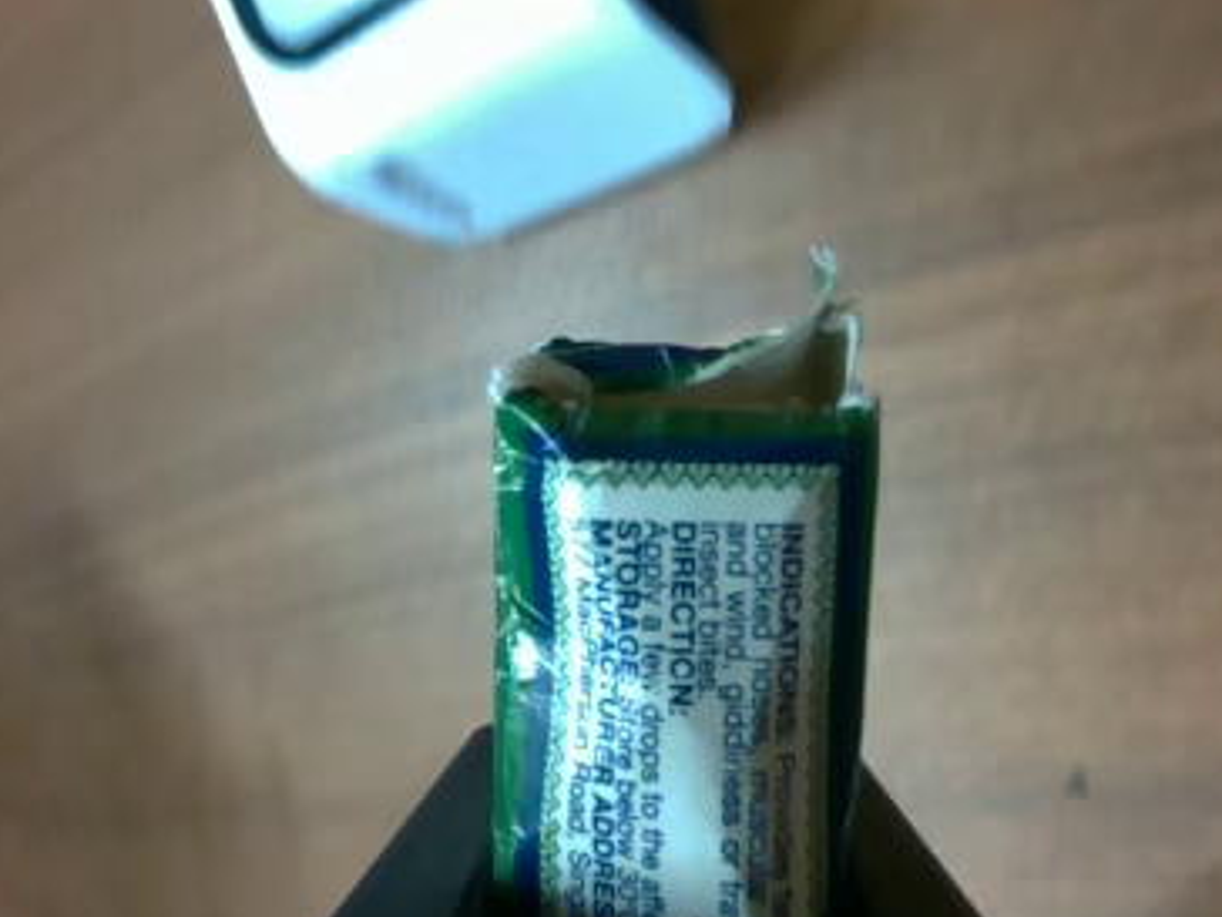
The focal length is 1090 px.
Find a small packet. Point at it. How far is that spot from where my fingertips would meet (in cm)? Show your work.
Where the fingertips would meet: at (662, 779), depth ~ 9.5 cm
Small packet: at (686, 455), depth ~ 6.3 cm
Forward = object depth - fingertip depth = 6.3 - 9.5 = -3.2 cm
Right of the fingertips ~ 0.1 cm
Down from the fingertips ~ -3.0 cm
Straight-line distance = sqrt(forward**2 + right**2 + down**2) = sqrt((-3.2)**2 + 0.1**2 + (-3.0)**2) = 4.4 cm
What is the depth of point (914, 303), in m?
0.212
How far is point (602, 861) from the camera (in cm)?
6.6
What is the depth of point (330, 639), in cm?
30.3
